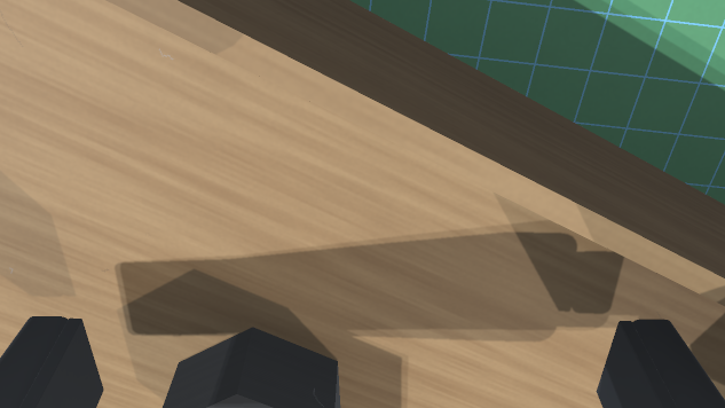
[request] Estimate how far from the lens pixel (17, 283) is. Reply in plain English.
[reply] Looks like 11.6 cm.
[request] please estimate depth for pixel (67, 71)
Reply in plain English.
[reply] 9.5 cm, roughly.
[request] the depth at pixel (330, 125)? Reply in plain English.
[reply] Pixel (330, 125) sits about 9.9 cm away.
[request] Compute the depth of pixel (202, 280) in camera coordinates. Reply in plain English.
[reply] It's roughly 11.5 cm from the lens.
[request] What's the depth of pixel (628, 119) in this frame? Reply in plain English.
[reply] Roughly 10.2 cm from the viewpoint.
